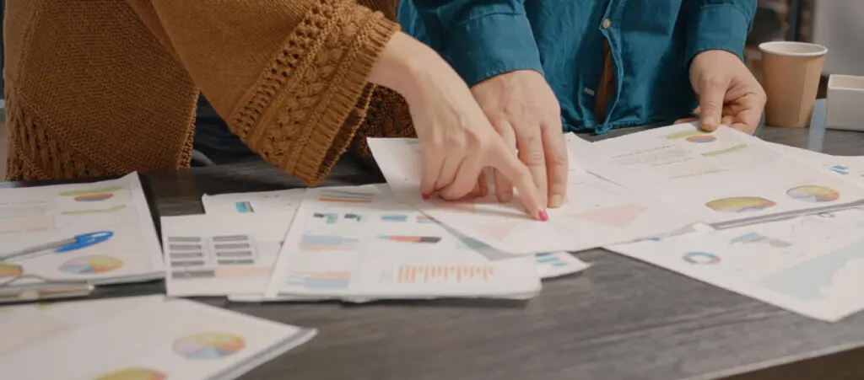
Query: Of the pen clip and pixel [573, 51], which is a longer way from the camera?
Result: I'd go with pixel [573, 51].
Query: Of the paper cup and the document with orange chart @ [514, 225], which is a longer way from the camera?
Result: I'd go with the paper cup.
Query: Of pixel [164, 286] and pixel [498, 32], which is a longer way from the camera?
Result: I'd go with pixel [498, 32].
Query: Of the white paper document @ [294, 198] and pixel [142, 326], which is a longer way from the camera?
Result: I'd go with the white paper document @ [294, 198].
Query: How far off is the document with orange chart @ [514, 225] from the pen clip @ [85, 241]? Use cm. No need to be exact.
Result: ~31 cm
